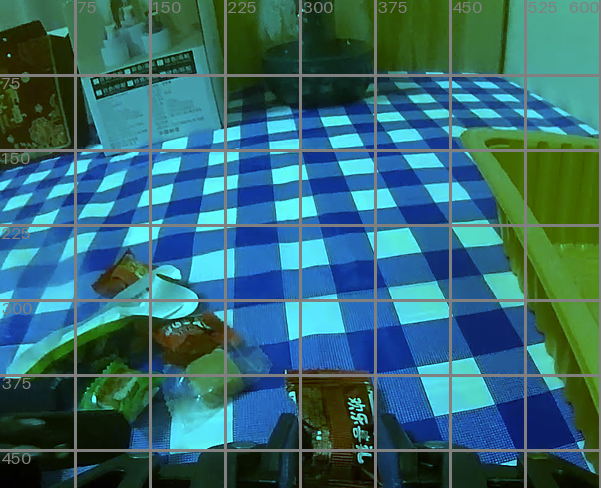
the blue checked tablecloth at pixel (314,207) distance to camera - 0.31 m
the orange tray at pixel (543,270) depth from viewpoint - 0.14 m
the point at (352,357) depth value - 0.20 m
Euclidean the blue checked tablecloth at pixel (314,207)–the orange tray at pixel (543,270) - 0.19 m
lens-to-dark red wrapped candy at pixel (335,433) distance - 0.13 m
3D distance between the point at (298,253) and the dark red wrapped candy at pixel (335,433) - 0.15 m
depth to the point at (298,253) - 0.27 m
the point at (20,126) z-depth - 0.45 m
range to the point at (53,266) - 0.29 m
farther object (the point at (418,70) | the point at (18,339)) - the point at (418,70)
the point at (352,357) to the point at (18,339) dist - 0.20 m
